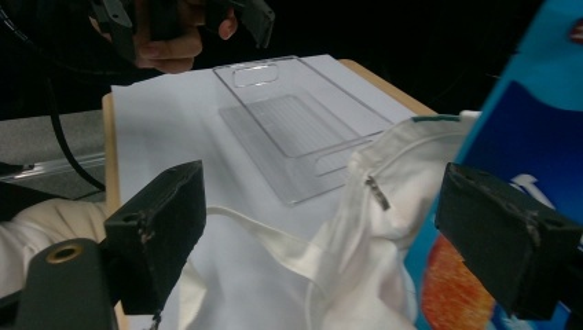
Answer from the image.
1. What distance is there between the spot at (333, 197) and the strap @ (268, 241)?
178 millimetres
